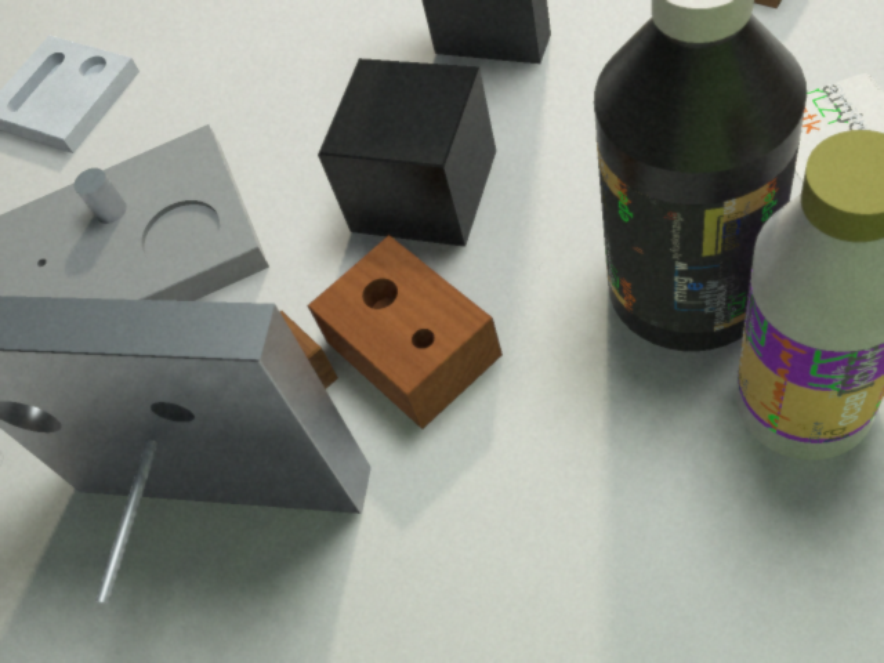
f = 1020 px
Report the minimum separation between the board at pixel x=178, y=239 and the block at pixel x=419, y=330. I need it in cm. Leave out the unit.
5.3
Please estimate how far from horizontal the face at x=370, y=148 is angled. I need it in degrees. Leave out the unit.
0
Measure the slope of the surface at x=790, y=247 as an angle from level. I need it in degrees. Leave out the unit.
65
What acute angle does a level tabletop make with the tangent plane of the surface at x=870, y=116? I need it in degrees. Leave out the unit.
0
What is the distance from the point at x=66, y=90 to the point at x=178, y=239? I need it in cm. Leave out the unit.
13.9
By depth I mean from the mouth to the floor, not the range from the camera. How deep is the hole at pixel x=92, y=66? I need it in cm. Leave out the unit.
0.6
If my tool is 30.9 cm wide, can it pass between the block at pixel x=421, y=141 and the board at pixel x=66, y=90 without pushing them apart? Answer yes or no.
No.
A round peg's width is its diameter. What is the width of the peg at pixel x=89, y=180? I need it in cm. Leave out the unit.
1.6
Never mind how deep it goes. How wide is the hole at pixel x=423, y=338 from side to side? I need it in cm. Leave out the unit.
1.0
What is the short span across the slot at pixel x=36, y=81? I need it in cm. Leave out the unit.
1.2
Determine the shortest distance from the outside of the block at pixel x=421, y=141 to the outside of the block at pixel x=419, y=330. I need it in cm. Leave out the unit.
1.9
